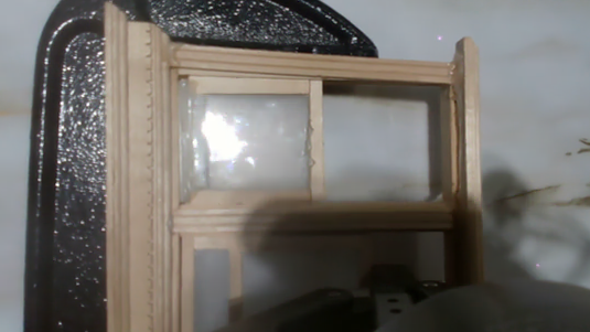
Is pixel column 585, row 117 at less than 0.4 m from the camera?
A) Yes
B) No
A
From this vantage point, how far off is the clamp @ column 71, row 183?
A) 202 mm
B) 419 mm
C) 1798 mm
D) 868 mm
A
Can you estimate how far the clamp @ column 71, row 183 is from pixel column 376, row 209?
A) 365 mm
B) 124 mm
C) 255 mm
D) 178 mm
B
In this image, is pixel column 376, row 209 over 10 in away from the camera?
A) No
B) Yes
A
